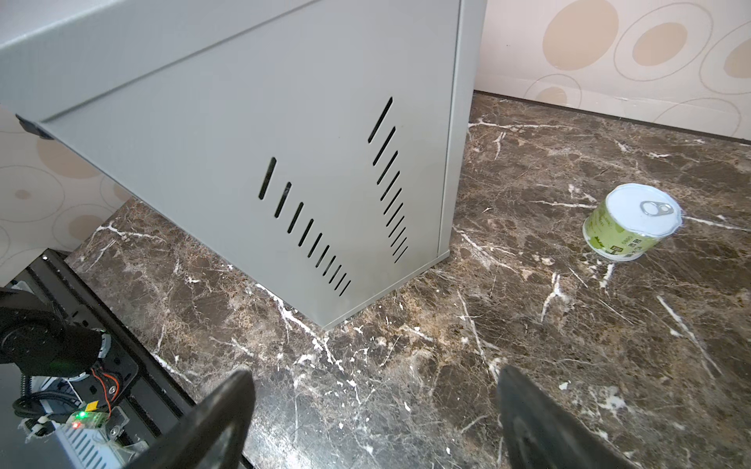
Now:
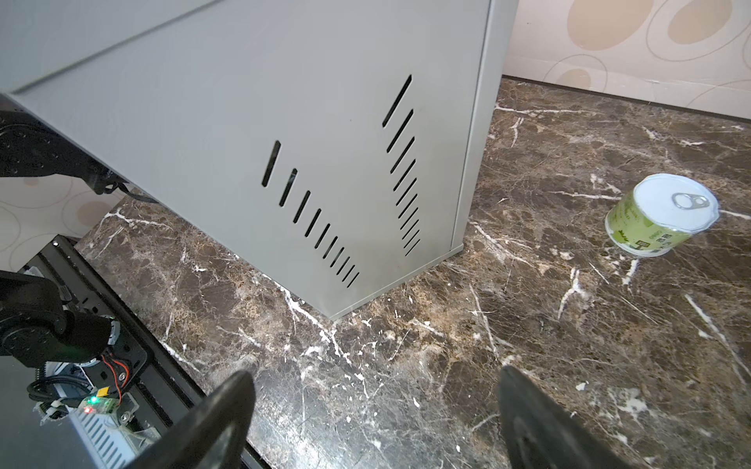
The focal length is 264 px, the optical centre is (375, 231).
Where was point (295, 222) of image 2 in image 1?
[289, 232]
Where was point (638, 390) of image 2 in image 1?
[617, 387]
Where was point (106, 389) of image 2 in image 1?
[95, 404]
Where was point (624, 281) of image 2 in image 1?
[602, 285]
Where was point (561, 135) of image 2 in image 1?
[541, 148]
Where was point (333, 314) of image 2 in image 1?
[326, 323]
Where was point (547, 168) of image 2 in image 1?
[528, 179]
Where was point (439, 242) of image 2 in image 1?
[426, 249]
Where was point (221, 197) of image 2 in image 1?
[220, 208]
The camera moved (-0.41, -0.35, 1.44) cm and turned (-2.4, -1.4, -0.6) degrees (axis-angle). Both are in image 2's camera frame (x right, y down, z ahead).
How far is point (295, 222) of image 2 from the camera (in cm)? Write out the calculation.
In image 1: (289, 232)
Lens distortion: small
With the camera's turn undone = (289, 232) rotated by (2.4, 1.4, 0.6) degrees = (296, 220)
Disparity in y = 220 - 222 = -2 px, too small to triangulate
Depth ≈ 18.3 cm
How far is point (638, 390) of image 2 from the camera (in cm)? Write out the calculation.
In image 1: (617, 387)
Lens distortion: small, but non-square pixels can throw off triangulation
Depth ≈ 27.7 cm
